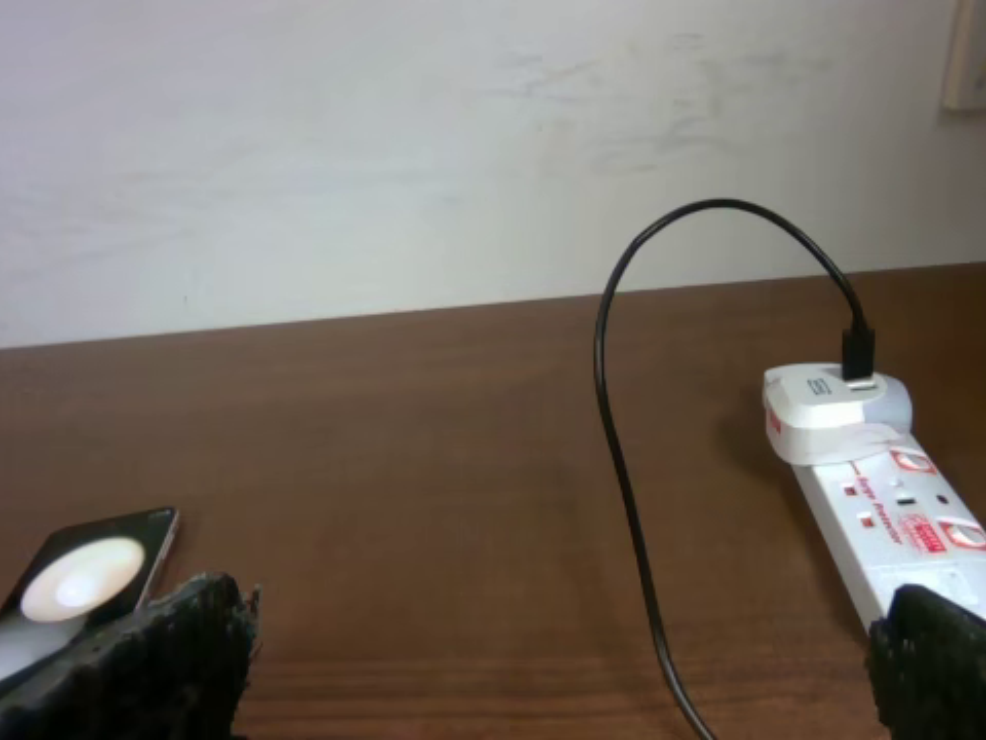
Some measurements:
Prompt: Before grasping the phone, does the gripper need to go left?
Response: Yes

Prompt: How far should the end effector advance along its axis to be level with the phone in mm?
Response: Approx. 188 mm

